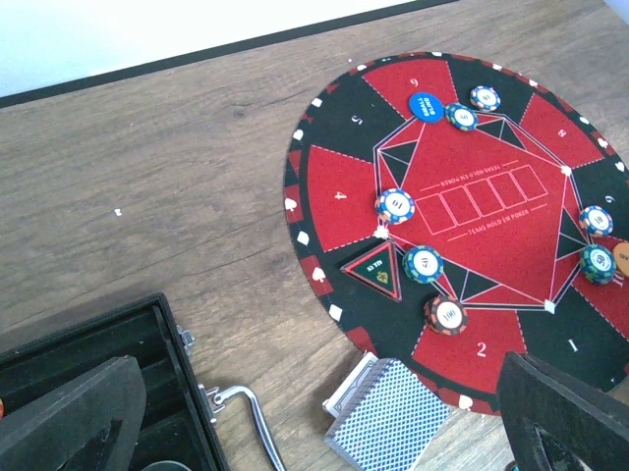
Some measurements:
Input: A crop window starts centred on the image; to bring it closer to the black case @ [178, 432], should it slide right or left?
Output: left
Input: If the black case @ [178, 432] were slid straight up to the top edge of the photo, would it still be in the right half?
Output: no
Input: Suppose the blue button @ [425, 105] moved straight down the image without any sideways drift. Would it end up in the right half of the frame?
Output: yes
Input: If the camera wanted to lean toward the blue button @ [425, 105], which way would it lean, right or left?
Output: right
